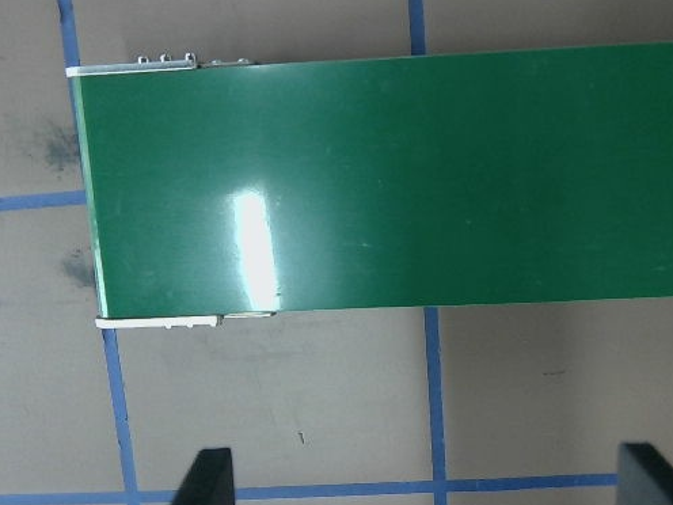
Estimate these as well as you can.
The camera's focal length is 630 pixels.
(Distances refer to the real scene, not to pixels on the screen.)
I want to know how far the point at x=177, y=337 is from the point at x=273, y=234. Tell me briefly.
About 145 millimetres apart.
Let me check the distance from the point at x=375, y=429 to the point at x=500, y=401. Answer in a sentence.
It comes to 96 millimetres.
How much is the distance from the point at x=129, y=409 to the point at x=647, y=475? Answer in a sentence.
It's about 437 millimetres.
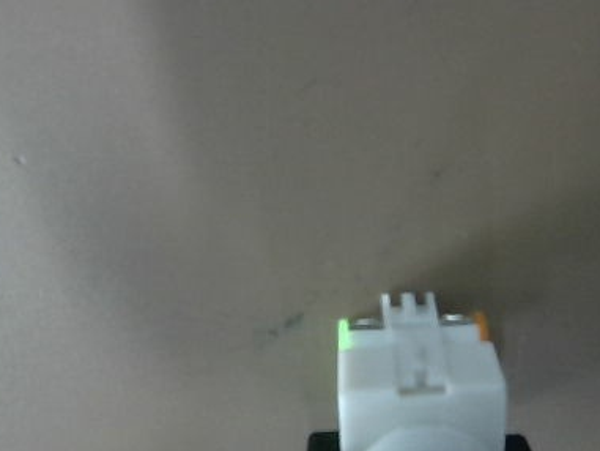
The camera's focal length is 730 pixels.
I want to know how far the point at x=350, y=29 is from the point at x=79, y=185. Tell me briefly.
About 63 millimetres apart.
Let me check the distance from the point at x=101, y=245 to the point at x=225, y=358. Answer in a sentence.
It comes to 37 millimetres.
How much is the distance from the point at x=454, y=90 to the point at x=309, y=428? Answer in a sentence.
It's about 86 millimetres.
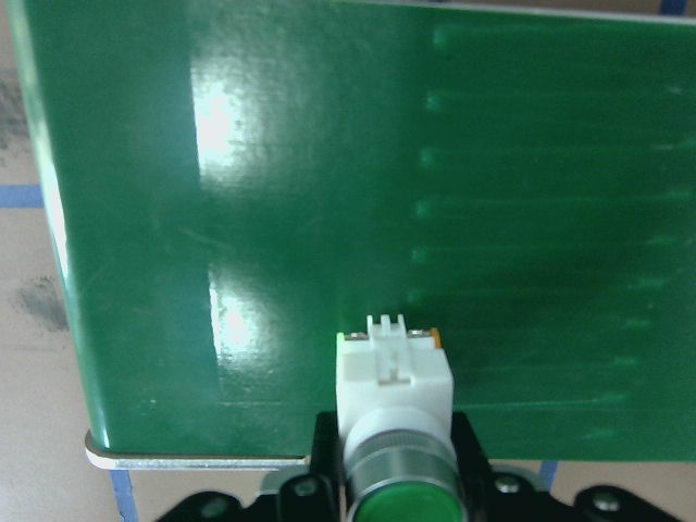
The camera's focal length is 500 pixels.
I want to know how far the point at x=414, y=430 is from the point at x=517, y=258. Tell me briefly.
About 63 millimetres apart.
Let me check the distance from the point at x=247, y=334 to the point at x=493, y=445. Answer in a sentence.
It comes to 98 millimetres.
How much is the distance from the point at x=222, y=291 to the point at x=23, y=447? Answer in a sentence.
It's about 200 millimetres.
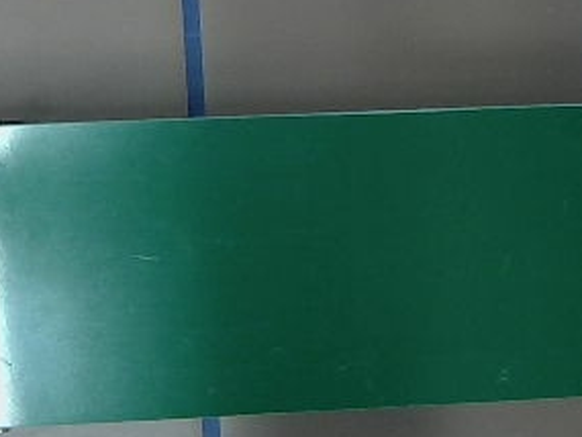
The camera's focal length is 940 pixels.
I want to know how far the point at x=409, y=340 is from the point at x=335, y=135. Tell me briefly.
About 109 millimetres apart.
Let me check the distance from the point at x=137, y=133 to the point at x=303, y=254. Answer in a sentence.
It comes to 102 millimetres.
How much is the distance from the point at x=62, y=297 to the point at x=423, y=143? Answer in a sentence.
It's about 196 millimetres.
